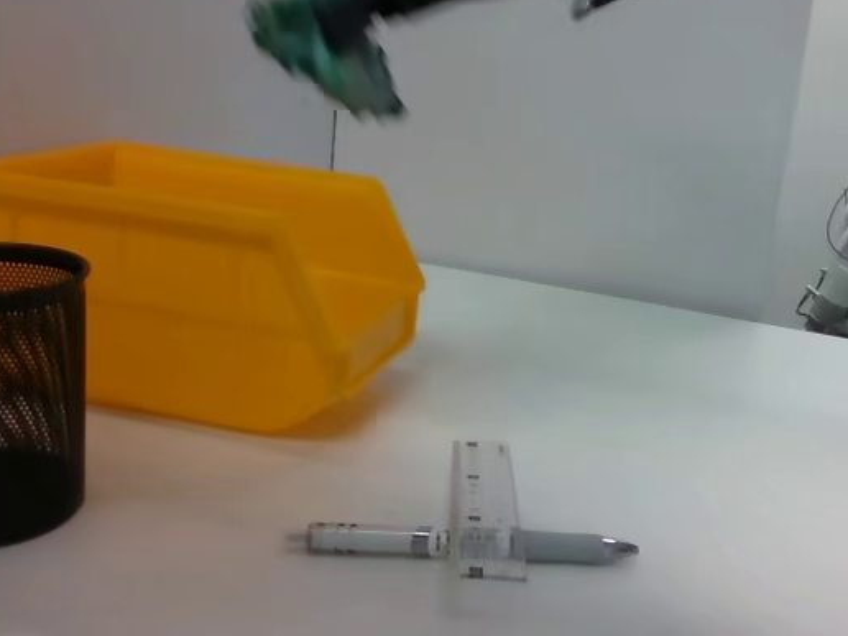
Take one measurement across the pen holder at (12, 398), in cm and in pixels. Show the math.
Real size: about 12.8 cm
Edge pixels: (23, 244), (23, 541)
Size in pixels = 541 - 244 = 297 px
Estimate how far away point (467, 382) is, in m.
0.630
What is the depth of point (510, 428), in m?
0.565
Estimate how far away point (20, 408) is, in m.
0.394
